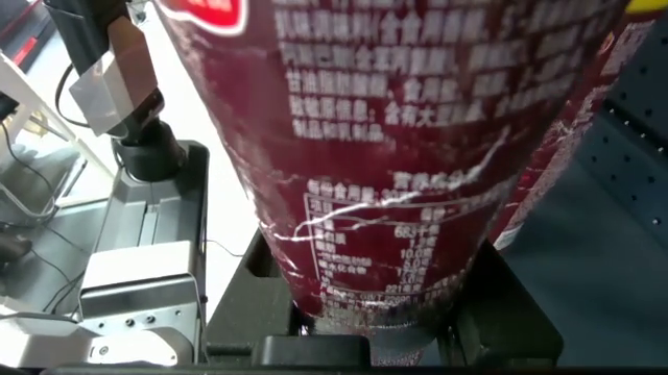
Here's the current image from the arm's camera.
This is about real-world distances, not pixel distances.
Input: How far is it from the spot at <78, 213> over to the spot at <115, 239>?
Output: 1.410 meters.
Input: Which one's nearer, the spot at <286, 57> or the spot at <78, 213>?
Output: The spot at <286, 57>.
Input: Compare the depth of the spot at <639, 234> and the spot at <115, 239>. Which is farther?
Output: The spot at <115, 239>.
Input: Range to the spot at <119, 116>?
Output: 0.390 meters.
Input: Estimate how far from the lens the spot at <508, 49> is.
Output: 0.036 meters.
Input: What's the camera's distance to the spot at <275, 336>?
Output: 0.069 meters.
